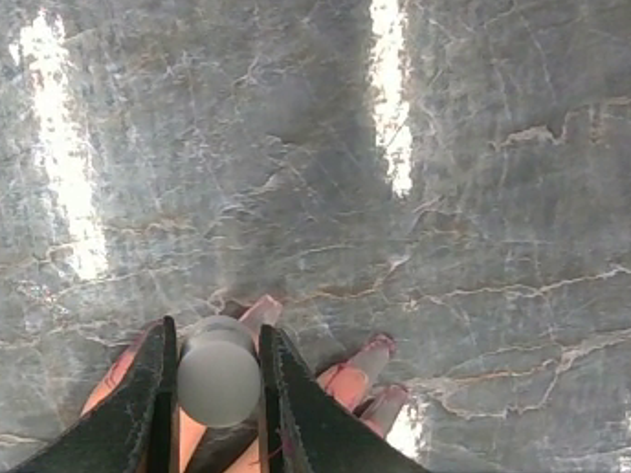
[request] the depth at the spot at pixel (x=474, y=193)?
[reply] 7in
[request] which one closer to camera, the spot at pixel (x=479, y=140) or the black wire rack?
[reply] can't see any black wire rack
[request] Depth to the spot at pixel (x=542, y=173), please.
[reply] 7in
